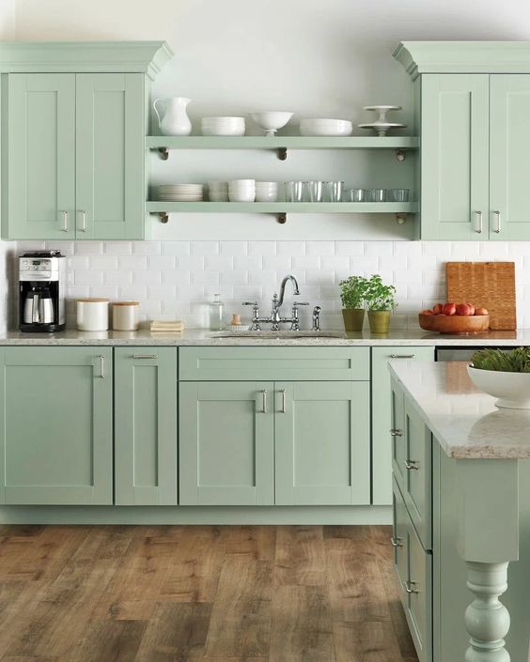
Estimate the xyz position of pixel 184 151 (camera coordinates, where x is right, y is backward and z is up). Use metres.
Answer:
(-0.45, -5.46, 1.02)

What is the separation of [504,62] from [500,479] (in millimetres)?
3308

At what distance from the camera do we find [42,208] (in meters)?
5.12

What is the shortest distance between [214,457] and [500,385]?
7.98 ft

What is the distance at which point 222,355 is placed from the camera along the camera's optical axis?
488 centimetres

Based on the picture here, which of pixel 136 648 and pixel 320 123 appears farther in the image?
pixel 320 123

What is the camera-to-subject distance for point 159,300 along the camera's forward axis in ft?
18.2

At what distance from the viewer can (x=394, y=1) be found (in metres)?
5.43

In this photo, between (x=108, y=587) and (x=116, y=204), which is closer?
(x=108, y=587)

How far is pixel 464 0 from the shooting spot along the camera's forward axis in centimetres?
543

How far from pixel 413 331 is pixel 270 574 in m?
1.78

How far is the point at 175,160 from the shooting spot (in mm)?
5457

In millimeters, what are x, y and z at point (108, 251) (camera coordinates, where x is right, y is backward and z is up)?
(-900, -5547, 459)

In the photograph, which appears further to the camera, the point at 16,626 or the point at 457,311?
the point at 457,311

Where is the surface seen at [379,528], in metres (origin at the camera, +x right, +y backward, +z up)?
(0.59, -4.97, -1.02)

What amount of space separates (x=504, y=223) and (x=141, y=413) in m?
2.15

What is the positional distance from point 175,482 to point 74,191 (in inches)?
63.8

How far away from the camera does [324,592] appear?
4.04 meters

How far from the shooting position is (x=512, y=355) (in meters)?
2.79

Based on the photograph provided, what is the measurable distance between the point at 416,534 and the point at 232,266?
271 centimetres

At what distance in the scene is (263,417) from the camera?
491cm
